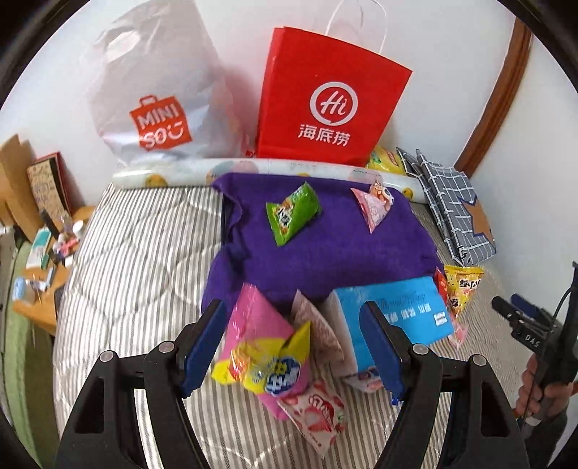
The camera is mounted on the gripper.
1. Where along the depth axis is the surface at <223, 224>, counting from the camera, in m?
It's 0.263 metres away.
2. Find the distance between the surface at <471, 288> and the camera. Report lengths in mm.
Around 254 millimetres.
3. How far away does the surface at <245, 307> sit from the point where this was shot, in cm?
Estimated at 18.7 centimetres.
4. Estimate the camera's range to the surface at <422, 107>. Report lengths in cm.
43.8 centimetres, roughly.
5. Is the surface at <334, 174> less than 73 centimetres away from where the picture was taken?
Yes
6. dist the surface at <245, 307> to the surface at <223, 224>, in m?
My estimate is 0.120 metres.
